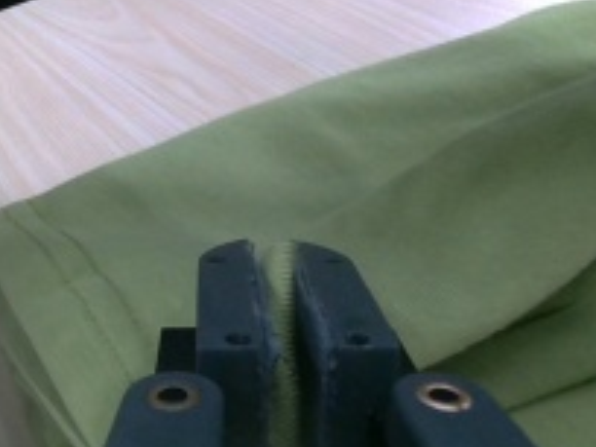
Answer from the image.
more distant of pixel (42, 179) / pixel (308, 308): pixel (42, 179)
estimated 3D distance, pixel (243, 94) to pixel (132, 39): 96 mm
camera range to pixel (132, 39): 360 mm
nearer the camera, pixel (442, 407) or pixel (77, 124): pixel (442, 407)
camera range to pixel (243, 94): 309 mm
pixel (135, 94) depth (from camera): 314 mm
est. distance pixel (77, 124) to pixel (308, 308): 243 mm
